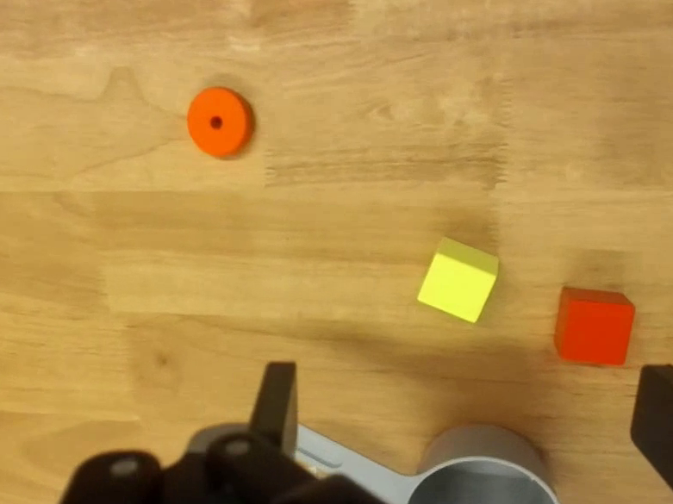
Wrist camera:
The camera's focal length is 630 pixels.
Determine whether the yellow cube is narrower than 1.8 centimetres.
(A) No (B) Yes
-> (A)
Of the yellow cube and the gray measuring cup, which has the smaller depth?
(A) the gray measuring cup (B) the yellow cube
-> (B)
